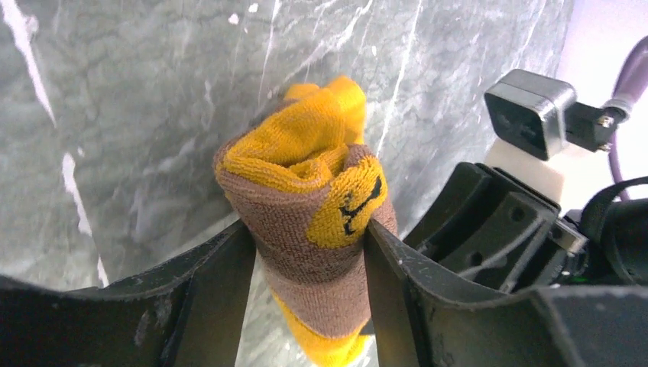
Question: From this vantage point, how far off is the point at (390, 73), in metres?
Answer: 0.215 metres.

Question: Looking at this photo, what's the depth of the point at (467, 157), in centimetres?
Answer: 34.1 centimetres.

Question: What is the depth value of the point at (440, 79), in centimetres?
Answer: 26.0 centimetres.

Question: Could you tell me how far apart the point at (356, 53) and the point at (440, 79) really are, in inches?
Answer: 4.1 inches.

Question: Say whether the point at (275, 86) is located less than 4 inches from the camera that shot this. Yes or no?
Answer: No.

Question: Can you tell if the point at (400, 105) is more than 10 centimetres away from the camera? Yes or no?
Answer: Yes.

